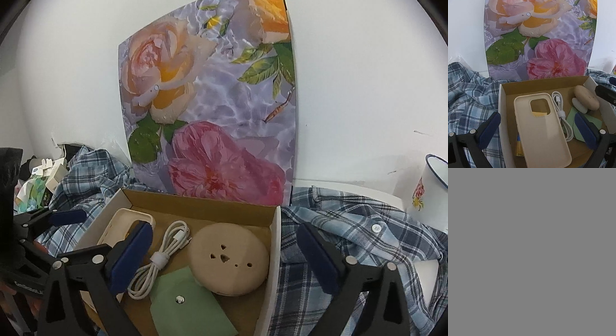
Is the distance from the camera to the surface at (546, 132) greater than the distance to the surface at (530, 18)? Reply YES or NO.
NO
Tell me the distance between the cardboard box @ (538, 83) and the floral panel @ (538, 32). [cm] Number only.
11.8
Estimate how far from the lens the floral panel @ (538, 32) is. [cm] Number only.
18.0
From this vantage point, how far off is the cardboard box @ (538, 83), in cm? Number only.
19.4
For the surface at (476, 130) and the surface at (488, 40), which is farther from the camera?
surface at (488, 40)
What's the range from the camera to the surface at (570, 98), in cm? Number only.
20.5
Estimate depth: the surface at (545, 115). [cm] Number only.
15.2
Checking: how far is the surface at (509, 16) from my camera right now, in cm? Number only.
15.3
